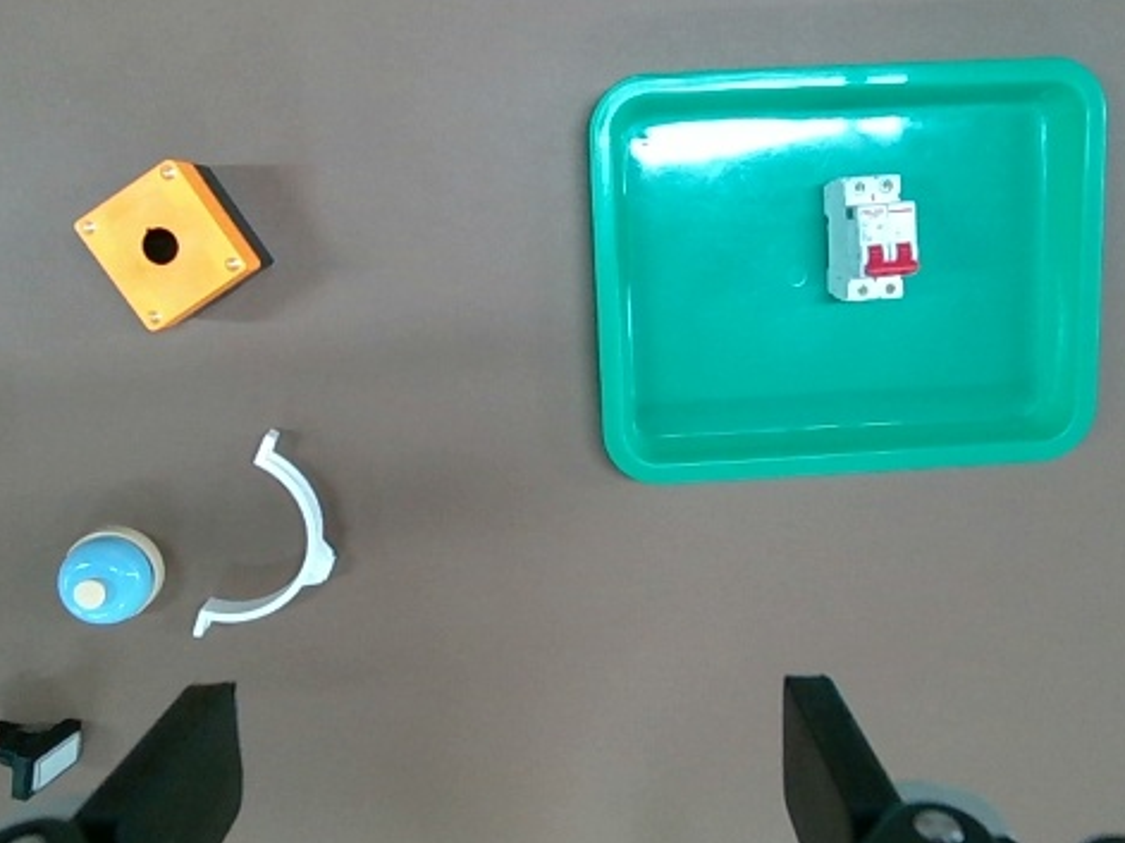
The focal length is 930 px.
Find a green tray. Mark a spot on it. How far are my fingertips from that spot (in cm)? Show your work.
Where the fingertips would meet: pixel (510, 696), depth ≈ 16.4 cm
Green tray: pixel (732, 359), depth ≈ 62.7 cm
Ahead = object depth - fingertip depth = 62.7 - 16.4 = 46.3 cm
Right of the fingertips ≈ 11.9 cm
Down from the fingertips ≈ -6.0 cm
Straight-line distance = √(ahead² + right² + down²) = √(46.3² + 11.9² + (-6.0)²) = 48.2 cm
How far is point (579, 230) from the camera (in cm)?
61.1
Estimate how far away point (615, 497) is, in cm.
64.0
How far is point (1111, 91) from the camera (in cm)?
60.8
